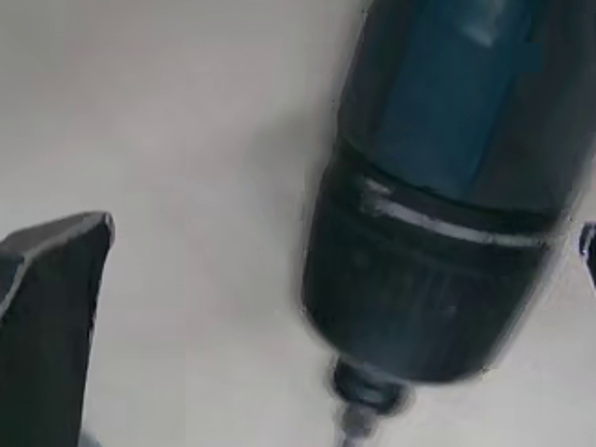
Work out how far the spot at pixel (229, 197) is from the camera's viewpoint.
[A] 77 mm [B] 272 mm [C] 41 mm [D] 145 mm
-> D
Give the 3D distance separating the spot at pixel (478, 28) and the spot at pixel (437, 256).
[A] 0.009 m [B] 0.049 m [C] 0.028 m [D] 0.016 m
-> C
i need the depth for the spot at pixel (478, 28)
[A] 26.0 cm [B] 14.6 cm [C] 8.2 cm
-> C
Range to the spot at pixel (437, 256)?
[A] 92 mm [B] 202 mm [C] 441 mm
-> A
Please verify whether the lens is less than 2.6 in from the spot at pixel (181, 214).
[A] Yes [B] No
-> B
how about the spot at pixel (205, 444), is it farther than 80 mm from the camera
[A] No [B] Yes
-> B
